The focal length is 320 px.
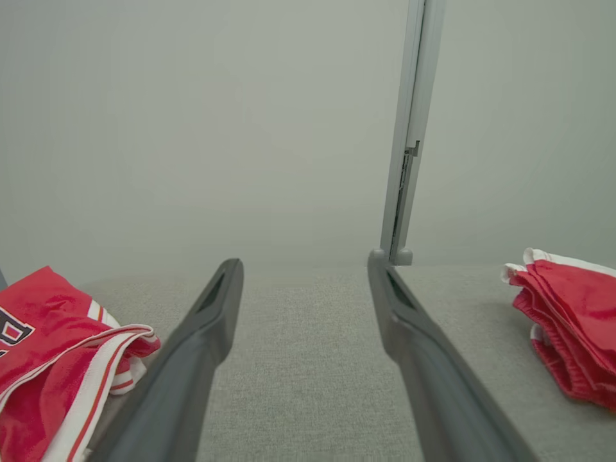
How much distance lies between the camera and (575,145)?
2.319 ft

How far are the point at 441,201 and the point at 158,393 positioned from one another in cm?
77.4

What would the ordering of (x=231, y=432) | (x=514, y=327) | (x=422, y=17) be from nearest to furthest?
(x=231, y=432)
(x=514, y=327)
(x=422, y=17)

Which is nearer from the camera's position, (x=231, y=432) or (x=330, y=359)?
(x=231, y=432)

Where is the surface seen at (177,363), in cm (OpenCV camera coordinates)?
(-2.7, 2.8, 6.7)

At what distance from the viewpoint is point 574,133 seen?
69.6 centimetres

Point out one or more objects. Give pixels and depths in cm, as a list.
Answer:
- folded garment (601, 334): 24.4 cm

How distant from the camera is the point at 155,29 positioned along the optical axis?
567 mm

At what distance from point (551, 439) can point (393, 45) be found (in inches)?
25.50

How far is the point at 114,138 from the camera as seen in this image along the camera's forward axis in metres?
0.637

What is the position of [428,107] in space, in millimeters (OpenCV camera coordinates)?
(256, -261, 662)

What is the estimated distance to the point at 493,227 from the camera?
780 millimetres

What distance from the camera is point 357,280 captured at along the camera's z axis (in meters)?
0.412

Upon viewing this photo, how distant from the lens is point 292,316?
333 mm

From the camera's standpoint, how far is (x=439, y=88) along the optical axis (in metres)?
0.648

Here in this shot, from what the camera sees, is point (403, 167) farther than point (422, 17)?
Yes

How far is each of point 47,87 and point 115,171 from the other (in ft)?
0.632

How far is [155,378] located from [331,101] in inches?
25.80
